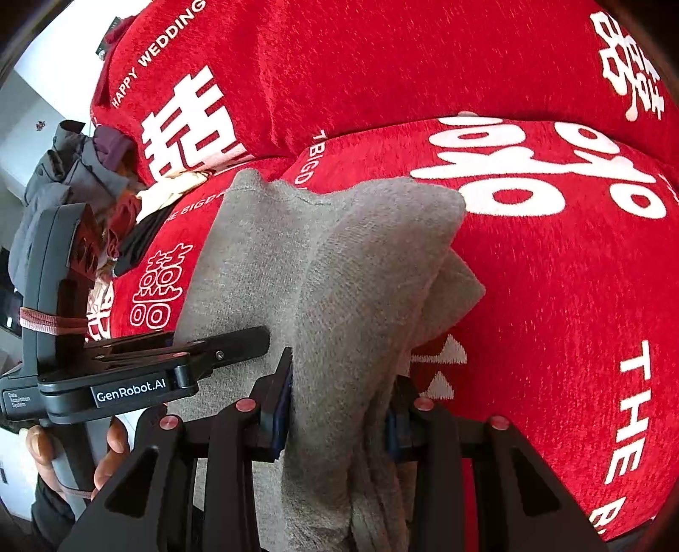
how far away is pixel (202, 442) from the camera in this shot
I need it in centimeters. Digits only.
6.4
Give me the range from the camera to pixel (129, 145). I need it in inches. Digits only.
20.4
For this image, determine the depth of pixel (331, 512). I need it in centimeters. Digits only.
7.8
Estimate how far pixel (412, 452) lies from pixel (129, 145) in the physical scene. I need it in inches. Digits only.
35.9
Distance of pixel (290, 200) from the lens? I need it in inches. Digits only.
8.2
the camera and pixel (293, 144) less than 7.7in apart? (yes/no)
No
